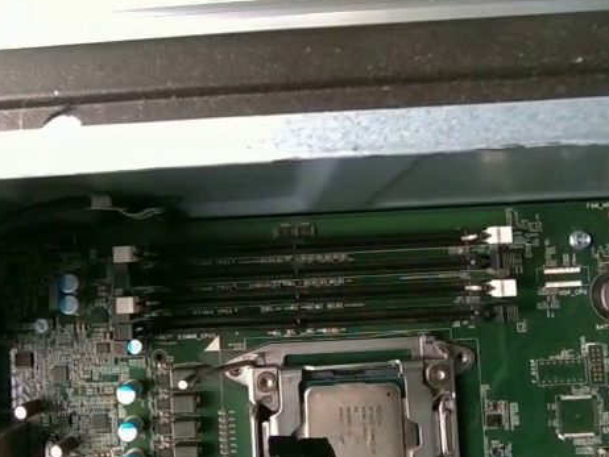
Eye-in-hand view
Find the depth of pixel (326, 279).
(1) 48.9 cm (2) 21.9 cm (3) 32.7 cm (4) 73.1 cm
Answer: 2
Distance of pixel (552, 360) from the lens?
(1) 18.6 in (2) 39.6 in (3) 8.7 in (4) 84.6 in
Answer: 3
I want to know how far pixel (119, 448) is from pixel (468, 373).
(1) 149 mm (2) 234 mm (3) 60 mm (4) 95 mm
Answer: 1
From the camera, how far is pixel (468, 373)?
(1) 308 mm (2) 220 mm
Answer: 2
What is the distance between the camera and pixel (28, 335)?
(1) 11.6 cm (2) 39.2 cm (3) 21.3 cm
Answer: 3
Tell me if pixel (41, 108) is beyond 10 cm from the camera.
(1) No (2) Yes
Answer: 1
